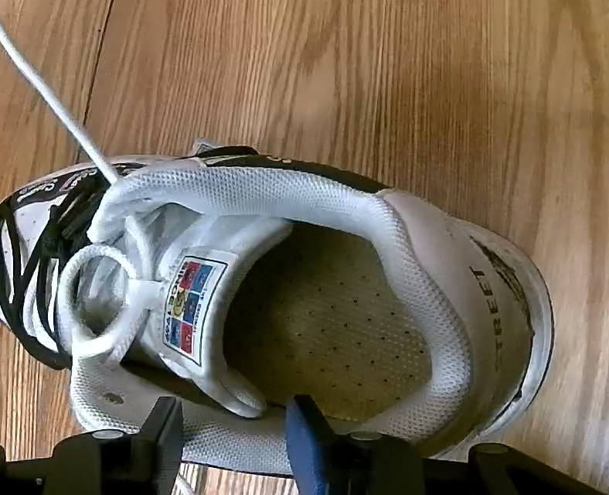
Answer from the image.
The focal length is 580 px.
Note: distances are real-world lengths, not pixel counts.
[INFO] range the spot at pixel (x=510, y=243) to the spot at pixel (x=161, y=326): 136 mm
[INFO] farther from viewpoint the spot at pixel (x=174, y=222) vs the spot at pixel (x=510, y=243): the spot at pixel (x=510, y=243)
[INFO] the spot at pixel (x=350, y=83) vs the spot at pixel (x=599, y=227) nearer: the spot at pixel (x=599, y=227)
[INFO] the spot at pixel (x=103, y=295) depth from viewpoint: 194 mm
[INFO] dist the spot at pixel (x=103, y=295) to the spot at pixel (x=350, y=83): 147 mm
[INFO] the spot at pixel (x=161, y=326) depth estimate: 180 mm
[INFO] depth reading for the spot at pixel (x=539, y=440): 206 mm
[INFO] the spot at pixel (x=174, y=222) / the spot at pixel (x=539, y=440) distance: 162 mm
